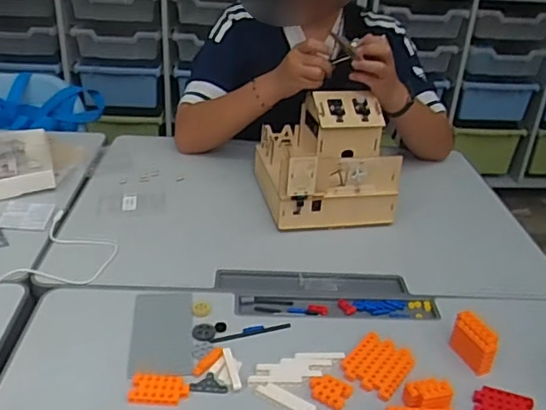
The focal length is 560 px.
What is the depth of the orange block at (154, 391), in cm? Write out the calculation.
Edge pixels: (130, 388), (189, 393)
True size: about 5.8 cm
Size in pixels = sqrt((189 - 130)^2 + (393 - 388)^2) = 59 px
Depth = focal length * true size / size in pixels = 560 * 5.8 / 59 = 55.1 cm
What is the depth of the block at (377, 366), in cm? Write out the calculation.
Edge pixels: (353, 349), (403, 380)
True size: about 6.2 cm
Size in pixels = sqrt((403 - 353)^2 + (380 - 349)^2) = 59 px
Depth = focal length * true size / size in pixels = 560 * 6.2 / 59 = 58.8 cm
